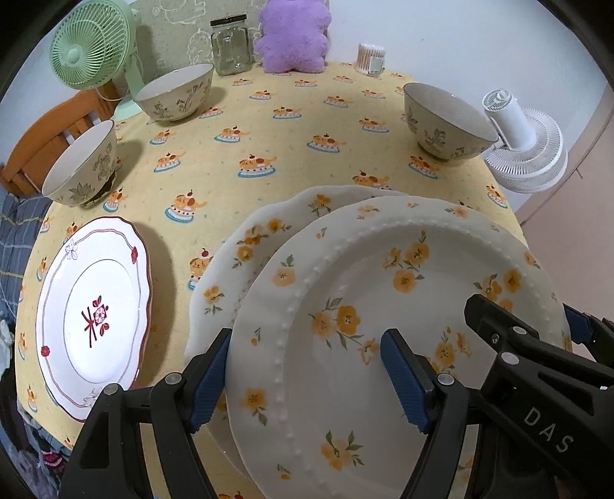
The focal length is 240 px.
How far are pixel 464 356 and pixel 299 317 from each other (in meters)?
0.105

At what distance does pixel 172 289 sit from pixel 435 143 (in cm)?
29.7

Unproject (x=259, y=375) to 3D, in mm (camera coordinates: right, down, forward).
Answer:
(-22, 47, 93)

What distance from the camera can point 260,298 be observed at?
4.41 inches

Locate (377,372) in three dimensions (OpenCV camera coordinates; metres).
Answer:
(0.037, 0.057, 0.117)

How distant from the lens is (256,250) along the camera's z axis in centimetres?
15.2

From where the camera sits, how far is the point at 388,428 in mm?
102

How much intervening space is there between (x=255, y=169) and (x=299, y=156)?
0.160 ft

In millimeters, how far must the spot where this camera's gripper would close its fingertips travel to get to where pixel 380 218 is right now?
77

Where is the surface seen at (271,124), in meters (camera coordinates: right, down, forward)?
(-0.048, -0.183, 0.258)

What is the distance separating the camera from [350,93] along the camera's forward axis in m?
0.309

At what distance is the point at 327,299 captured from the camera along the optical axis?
0.124 m

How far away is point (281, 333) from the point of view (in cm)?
10.3

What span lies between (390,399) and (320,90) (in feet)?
1.366

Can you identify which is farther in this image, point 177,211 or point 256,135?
point 256,135

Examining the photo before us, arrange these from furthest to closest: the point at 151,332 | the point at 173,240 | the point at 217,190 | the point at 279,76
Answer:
the point at 279,76
the point at 217,190
the point at 173,240
the point at 151,332

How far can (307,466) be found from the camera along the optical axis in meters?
0.075

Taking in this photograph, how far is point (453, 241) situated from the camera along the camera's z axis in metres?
0.130

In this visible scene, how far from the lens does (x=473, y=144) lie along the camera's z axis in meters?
0.179

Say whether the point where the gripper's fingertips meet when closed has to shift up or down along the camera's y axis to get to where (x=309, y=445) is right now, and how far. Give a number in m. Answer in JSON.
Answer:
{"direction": "down", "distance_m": 0.045}

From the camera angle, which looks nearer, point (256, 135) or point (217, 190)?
point (217, 190)

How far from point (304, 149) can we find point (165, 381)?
9.67 inches

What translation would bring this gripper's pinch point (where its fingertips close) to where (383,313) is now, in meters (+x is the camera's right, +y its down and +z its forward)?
(0.043, -0.009, 0.000)

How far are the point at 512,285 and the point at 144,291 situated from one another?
24.6 centimetres

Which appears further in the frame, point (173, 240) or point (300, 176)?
point (300, 176)

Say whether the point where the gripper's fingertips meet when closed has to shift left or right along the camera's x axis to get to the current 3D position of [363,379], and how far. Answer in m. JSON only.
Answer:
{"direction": "right", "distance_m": 0.029}

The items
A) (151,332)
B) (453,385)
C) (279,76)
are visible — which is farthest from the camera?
(279,76)
